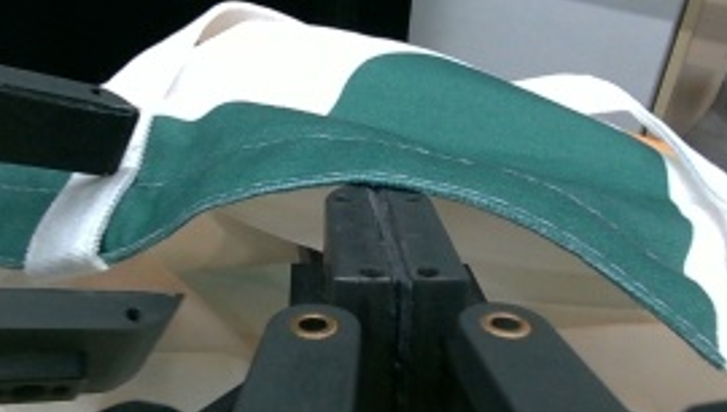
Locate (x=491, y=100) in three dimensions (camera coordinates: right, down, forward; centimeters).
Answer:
(3.8, -3.2, 17.8)

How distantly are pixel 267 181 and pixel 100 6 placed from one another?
1.02 metres

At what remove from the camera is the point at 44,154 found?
143mm

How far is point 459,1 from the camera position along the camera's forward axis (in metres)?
1.60

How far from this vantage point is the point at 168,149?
0.16 metres

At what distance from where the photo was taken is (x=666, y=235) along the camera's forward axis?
0.467ft

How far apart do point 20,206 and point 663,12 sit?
1417mm

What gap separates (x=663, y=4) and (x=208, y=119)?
1.37 m

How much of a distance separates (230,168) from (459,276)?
0.06 metres

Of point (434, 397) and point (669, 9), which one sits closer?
point (434, 397)

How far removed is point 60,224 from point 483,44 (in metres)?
1.59

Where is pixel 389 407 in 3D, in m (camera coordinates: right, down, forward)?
(0.003, 0.027, 0.079)

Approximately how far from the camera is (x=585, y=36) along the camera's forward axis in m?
1.42

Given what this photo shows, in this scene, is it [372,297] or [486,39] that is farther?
[486,39]

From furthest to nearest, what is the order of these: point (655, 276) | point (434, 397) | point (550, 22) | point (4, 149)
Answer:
point (550, 22), point (4, 149), point (655, 276), point (434, 397)

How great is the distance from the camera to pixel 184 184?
13.1cm

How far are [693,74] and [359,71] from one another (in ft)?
4.98

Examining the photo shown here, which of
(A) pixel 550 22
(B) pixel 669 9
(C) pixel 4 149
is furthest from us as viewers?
(A) pixel 550 22

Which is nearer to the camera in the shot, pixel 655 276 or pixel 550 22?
pixel 655 276

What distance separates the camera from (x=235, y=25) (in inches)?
8.03

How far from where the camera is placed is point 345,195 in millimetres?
112

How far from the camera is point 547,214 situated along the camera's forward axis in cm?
11.4

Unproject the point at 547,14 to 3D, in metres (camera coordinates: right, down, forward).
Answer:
(0.451, -0.471, 1.461)
